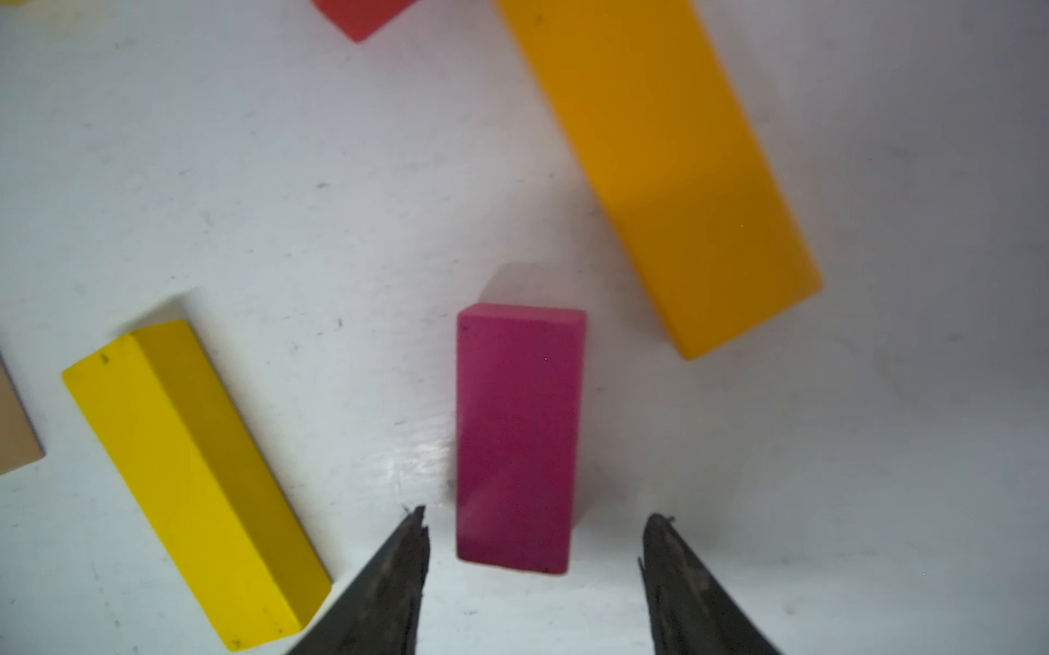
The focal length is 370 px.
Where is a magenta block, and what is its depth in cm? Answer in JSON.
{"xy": [519, 389], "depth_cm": 8.1}
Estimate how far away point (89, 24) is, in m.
0.09
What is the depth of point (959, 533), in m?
0.09
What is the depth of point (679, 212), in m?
0.07
